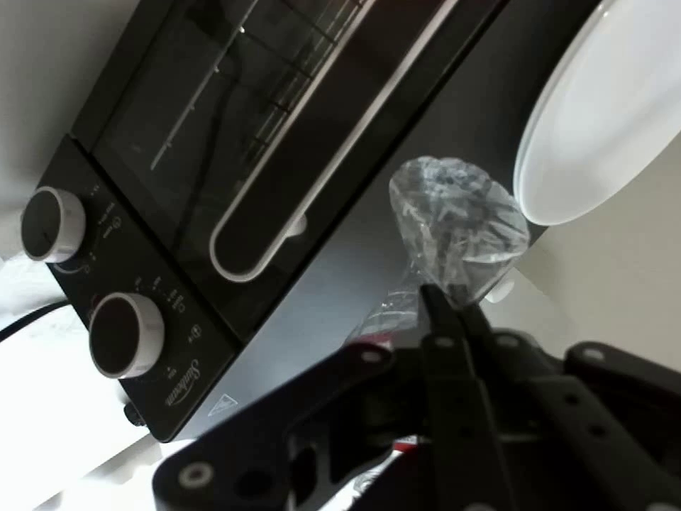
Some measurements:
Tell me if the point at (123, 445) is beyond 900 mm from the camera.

nope

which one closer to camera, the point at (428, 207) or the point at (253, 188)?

point at (428, 207)

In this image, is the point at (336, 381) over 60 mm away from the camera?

yep

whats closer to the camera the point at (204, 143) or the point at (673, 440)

point at (673, 440)

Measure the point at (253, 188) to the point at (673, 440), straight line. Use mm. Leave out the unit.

146

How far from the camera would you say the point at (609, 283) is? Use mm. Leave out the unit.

865

